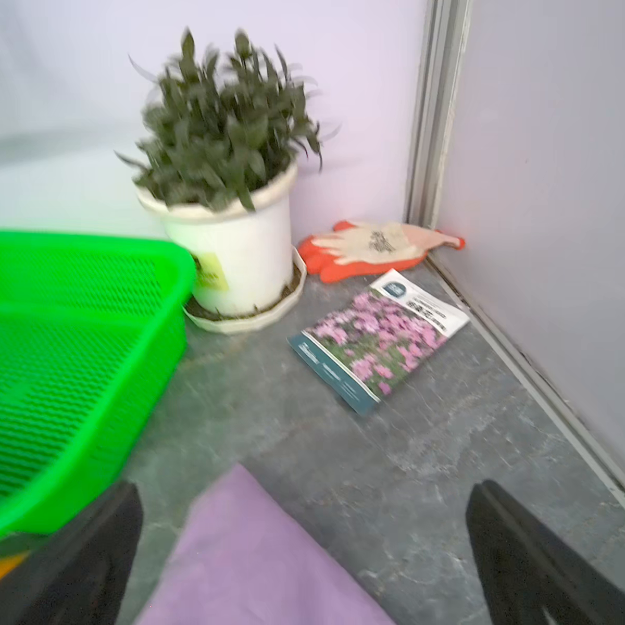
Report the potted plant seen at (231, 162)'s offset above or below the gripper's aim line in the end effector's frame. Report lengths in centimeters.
Go 5.7 centimeters up.
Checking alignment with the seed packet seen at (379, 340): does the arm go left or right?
That's right.
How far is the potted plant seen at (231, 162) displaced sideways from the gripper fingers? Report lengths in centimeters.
It comes to 6.0 centimeters to the left.
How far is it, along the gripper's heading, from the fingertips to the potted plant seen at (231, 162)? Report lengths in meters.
Something like 0.254 meters.
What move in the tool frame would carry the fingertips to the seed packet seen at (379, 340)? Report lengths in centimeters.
Go 8.1 centimeters to the right, 10.4 centimeters down and 24.8 centimeters forward.
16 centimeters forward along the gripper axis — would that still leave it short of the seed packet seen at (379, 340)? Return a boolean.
True
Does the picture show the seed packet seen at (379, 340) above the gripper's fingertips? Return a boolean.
True.
